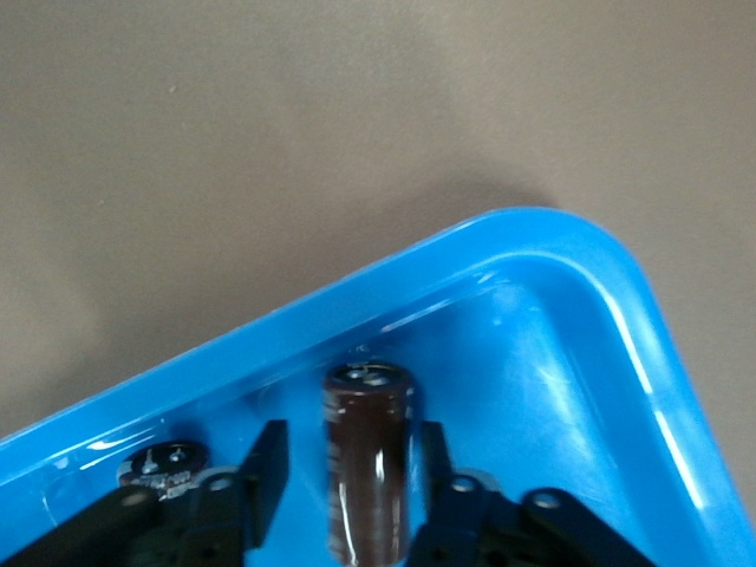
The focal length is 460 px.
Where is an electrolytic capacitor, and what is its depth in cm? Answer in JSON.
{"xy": [369, 455], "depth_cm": 13.1}
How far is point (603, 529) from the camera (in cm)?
9.7
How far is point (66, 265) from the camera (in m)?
0.173
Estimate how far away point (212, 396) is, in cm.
14.1
